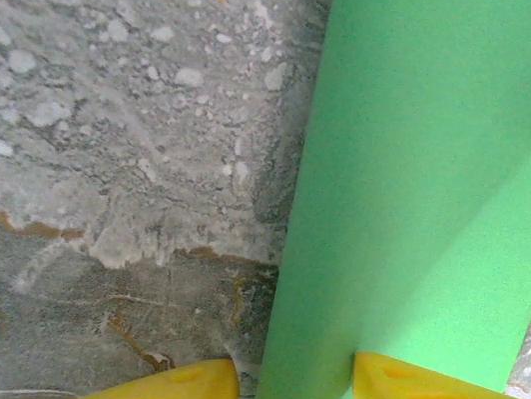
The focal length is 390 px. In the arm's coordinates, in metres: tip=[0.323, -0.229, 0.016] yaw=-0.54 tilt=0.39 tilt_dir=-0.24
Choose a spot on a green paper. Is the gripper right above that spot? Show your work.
Green paper: at (448, 156)
Where the gripper would land: (286, 375)
Offset right in the picture ≈ 0.038 m
Offset up in the picture ≈ 0.050 m
Picture right, in the arm's axes = (cos(yaw), sin(yaw)) = (cos(-0.54), sin(-0.54)) = (0.858, -0.514)
Picture up, in the arm's axes = (-sin(yaw), cos(yaw)) = (0.514, 0.858)
Move = offset right × picture right + offset up × picture up = 0.038 × (0.858, -0.514) + 0.050 × (0.514, 0.858) = (0.058, 0.023) m
New position = tip + move = (0.323, -0.229) + (0.058, 0.023) = (0.381, -0.206) m
Length of the move = √(0.058² + 0.023²) = 0.062 m
Lined up (within 0.02 m)? 0.062 ≥ 0.02, so no
